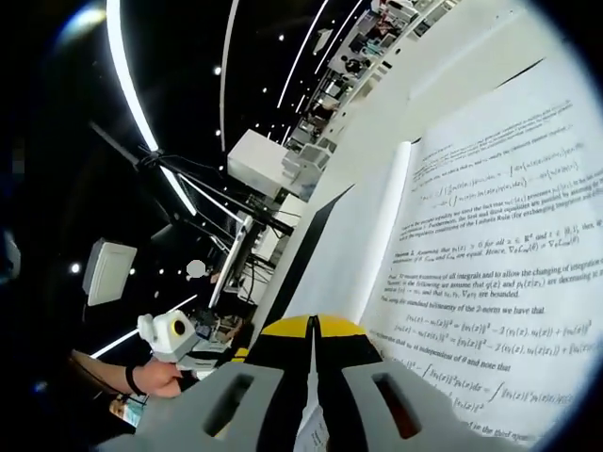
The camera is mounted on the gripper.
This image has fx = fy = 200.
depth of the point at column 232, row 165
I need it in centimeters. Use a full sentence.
Along the camera's viewing axis, the point at column 232, row 165 is 436.6 cm out.
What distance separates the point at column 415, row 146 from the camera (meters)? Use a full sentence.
In camera coordinates, the point at column 415, row 146 has a depth of 0.140 m.
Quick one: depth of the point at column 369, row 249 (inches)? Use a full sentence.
In camera coordinates, the point at column 369, row 249 has a depth of 5.5 in.
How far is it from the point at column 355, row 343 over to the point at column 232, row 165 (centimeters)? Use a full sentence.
As the crow flies, the point at column 355, row 343 to the point at column 232, row 165 is 495.8 cm.
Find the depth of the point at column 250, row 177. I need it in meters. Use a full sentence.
The distance between the lens and the point at column 250, row 177 is 4.472 m.
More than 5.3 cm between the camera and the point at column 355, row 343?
yep
